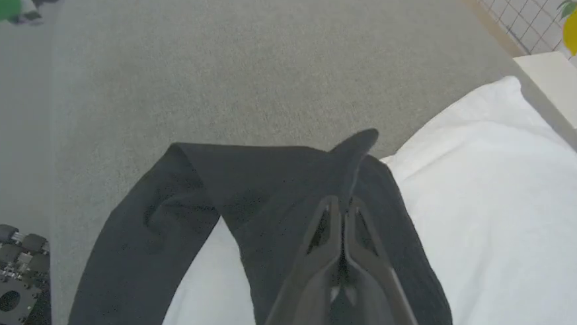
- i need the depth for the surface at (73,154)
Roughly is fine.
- 30 cm
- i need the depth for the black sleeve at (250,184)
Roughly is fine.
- 24 cm
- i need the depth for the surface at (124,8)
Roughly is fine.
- 39 cm
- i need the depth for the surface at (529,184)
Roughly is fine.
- 26 cm
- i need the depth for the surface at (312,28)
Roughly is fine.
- 38 cm
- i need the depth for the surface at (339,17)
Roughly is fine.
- 39 cm
